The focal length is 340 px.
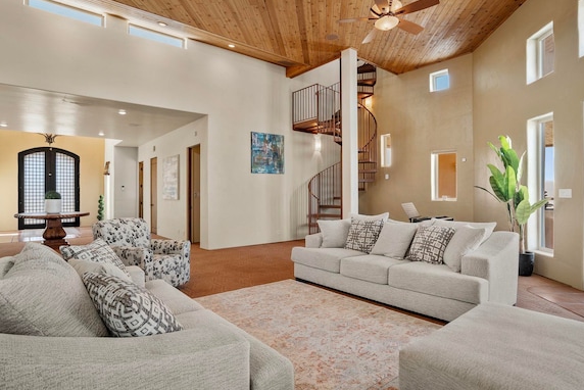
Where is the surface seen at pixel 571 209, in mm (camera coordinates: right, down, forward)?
(3522, 188, 4285)

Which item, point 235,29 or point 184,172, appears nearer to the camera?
point 235,29

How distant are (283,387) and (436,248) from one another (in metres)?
2.50

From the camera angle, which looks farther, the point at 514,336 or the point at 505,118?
the point at 505,118

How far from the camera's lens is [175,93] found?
6.53 metres

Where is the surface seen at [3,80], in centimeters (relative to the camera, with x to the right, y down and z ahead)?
(-415, -165, 497)

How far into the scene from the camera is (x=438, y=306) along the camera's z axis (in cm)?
297

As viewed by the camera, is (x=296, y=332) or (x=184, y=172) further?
(x=184, y=172)

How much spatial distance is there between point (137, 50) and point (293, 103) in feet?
11.9

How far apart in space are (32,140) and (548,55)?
46.6ft

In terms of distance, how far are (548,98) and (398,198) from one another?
168 inches

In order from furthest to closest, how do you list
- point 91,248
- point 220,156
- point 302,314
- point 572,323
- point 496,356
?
point 220,156 > point 302,314 > point 91,248 > point 572,323 > point 496,356

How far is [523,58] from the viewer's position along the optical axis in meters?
5.42

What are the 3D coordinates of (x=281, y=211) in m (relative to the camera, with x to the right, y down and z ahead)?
(-0.26, 0.41, 8.16)

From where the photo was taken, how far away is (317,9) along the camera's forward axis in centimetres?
546

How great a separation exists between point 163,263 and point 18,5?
4.54 metres

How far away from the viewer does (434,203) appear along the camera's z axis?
7.97 metres

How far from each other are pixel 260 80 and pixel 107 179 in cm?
758

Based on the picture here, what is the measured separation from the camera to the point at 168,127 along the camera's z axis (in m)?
8.28

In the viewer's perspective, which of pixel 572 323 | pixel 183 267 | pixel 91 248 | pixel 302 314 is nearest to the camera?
pixel 572 323

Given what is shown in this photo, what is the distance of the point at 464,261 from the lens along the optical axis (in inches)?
119

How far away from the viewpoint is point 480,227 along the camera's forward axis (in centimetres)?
346

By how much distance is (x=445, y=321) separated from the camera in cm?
295
